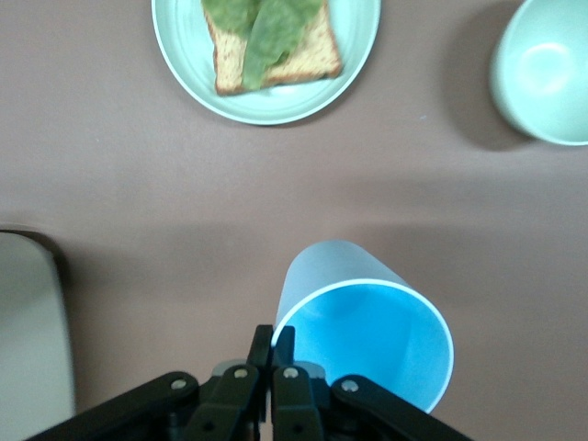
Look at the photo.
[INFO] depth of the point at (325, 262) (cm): 17.2
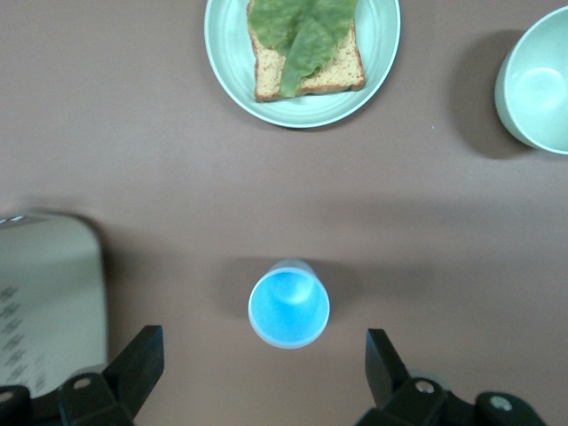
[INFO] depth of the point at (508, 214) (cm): 39.0
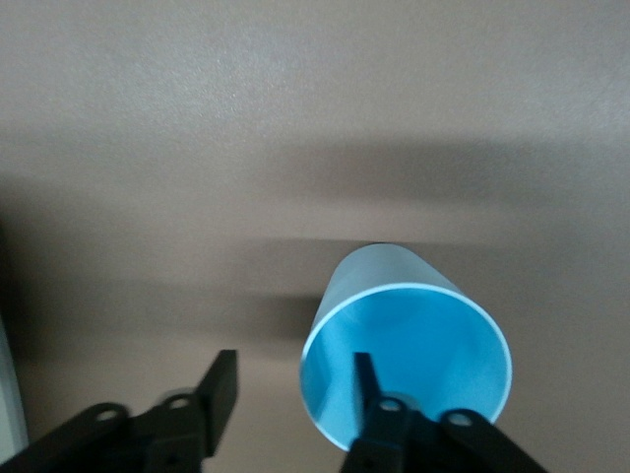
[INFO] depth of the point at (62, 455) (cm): 9.1
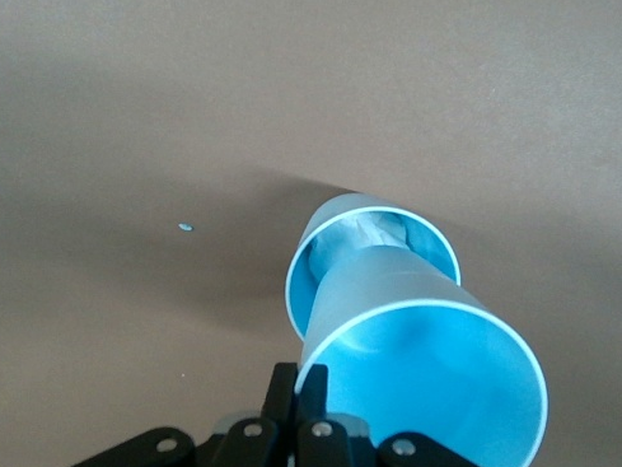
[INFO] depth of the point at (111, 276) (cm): 29.6
